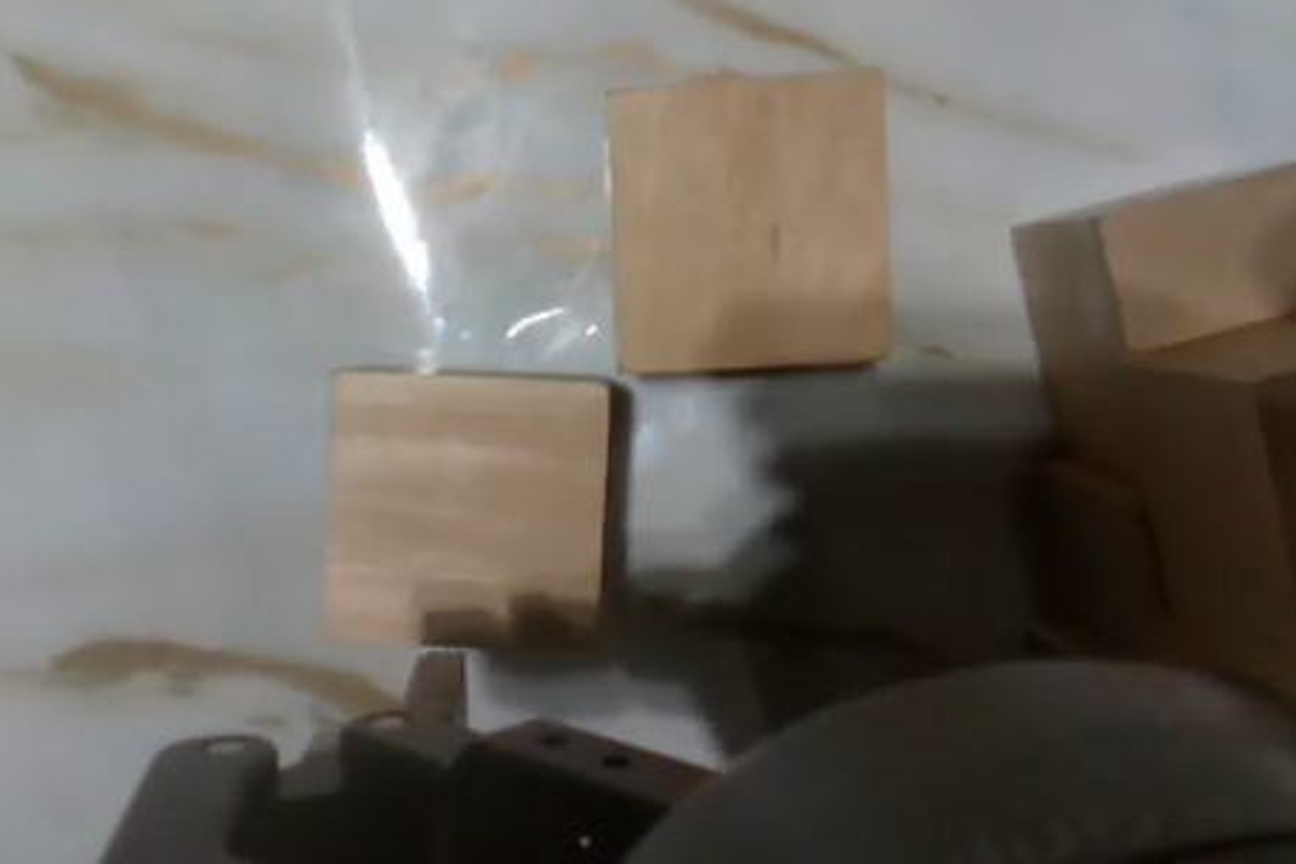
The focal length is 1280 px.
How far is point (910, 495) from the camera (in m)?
0.327
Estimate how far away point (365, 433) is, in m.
0.274
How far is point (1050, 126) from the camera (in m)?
0.320
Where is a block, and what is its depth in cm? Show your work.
Pixel: (743, 154)
Edge pixels: (744, 79), (756, 369)
Apparent span = √((756 - 744)² + (369 - 79)²) = 290 px
Real span ≈ 6.0 cm
Distance from the camera = focal length × real span / apparent span = 1280 × 6.0 / 290 = 26.5 cm
